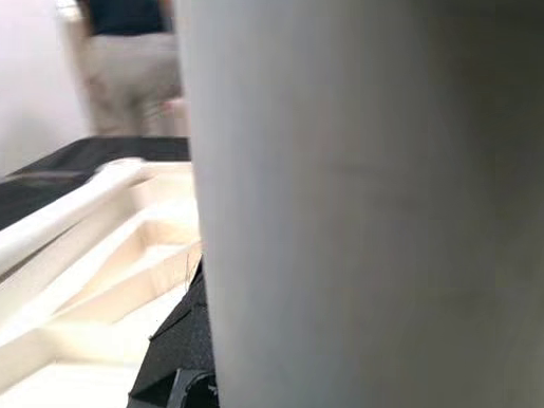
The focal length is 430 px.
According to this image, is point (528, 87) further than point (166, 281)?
No

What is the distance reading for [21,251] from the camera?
37.6 cm

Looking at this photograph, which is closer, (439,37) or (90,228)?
(439,37)

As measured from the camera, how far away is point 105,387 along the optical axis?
273 millimetres

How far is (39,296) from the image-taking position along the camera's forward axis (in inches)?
14.12

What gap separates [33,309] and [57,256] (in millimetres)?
72

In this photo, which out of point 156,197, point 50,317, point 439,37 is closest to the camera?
point 439,37

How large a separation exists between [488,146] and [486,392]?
33 mm

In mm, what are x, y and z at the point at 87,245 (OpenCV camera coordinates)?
(-180, 41, 430)

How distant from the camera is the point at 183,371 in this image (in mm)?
67

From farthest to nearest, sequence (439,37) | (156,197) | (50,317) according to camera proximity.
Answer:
(156,197) > (50,317) > (439,37)

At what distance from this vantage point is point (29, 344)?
30.5 cm

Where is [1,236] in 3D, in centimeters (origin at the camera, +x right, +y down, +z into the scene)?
(-22.6, 2.7, 37.1)

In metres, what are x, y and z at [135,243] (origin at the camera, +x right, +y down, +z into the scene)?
(-0.131, 0.038, 0.423)

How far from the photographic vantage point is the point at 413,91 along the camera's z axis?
0.132ft

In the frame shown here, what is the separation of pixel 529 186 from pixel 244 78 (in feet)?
0.103

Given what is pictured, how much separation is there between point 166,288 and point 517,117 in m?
0.340

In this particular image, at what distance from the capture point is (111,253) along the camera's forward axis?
0.416 m

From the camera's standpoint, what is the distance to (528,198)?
43 mm

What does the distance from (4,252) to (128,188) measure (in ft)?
0.507

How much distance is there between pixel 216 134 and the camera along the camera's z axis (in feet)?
0.167

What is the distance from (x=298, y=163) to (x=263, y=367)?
0.098ft
